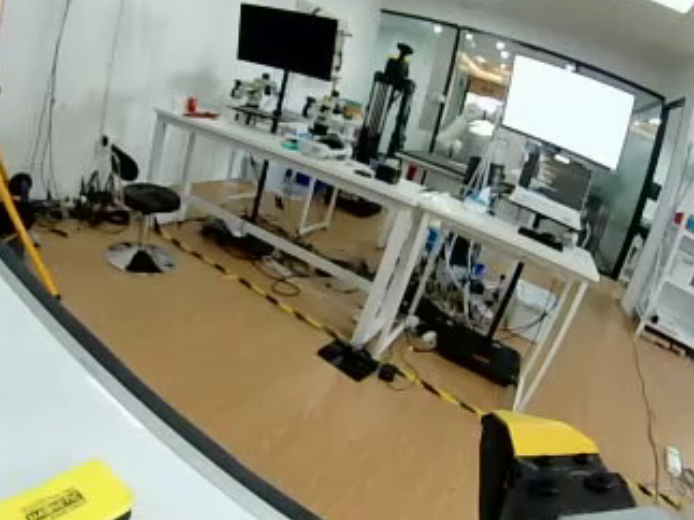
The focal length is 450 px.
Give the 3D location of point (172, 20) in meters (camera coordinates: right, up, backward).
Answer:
(-1.161, 1.712, -2.718)

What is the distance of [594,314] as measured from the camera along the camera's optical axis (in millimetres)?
3561

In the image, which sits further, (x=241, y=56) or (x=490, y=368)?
(x=241, y=56)

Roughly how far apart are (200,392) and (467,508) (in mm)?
1025

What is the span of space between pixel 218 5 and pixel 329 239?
204.5cm

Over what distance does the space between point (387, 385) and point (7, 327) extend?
1658 millimetres

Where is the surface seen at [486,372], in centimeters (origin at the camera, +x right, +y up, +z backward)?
(71.8, -55.7, -215.2)

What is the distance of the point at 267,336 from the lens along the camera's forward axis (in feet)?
6.416

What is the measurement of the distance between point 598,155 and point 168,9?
2.825m

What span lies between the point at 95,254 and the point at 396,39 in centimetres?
506.2

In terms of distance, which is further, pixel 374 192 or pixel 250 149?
pixel 250 149

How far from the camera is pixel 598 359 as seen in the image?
272.2 cm

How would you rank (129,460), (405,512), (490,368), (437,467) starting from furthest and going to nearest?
(490,368) > (437,467) > (405,512) > (129,460)

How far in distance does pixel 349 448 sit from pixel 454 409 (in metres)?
0.593

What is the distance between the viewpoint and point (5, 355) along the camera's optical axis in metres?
0.348

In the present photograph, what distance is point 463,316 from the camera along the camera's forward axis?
2.673 m

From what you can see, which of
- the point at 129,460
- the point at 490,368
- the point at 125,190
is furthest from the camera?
the point at 490,368

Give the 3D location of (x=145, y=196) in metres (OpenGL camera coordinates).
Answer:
(-0.949, 0.298, -1.975)

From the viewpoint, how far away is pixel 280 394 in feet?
5.334

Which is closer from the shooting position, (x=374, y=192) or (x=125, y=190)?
(x=374, y=192)

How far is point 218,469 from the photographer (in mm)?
343

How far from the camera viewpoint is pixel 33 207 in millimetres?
2089

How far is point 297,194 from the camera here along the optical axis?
4.130 meters
